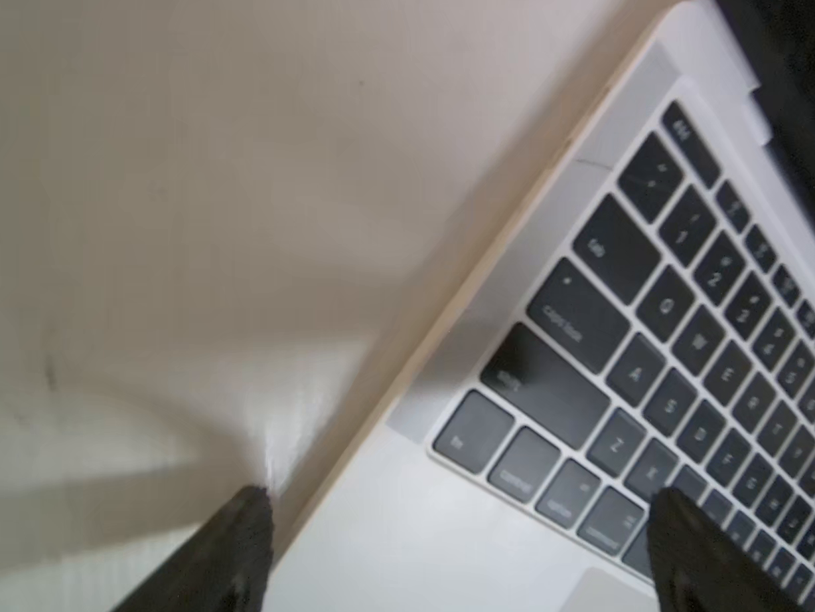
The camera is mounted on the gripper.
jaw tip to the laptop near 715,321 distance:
3.6 inches.
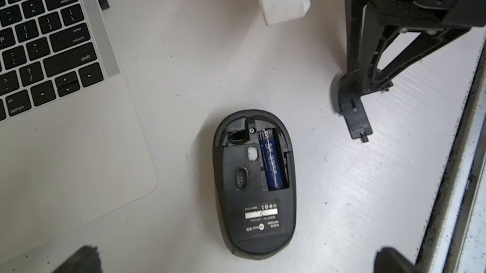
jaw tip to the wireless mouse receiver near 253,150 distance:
4.0 inches.
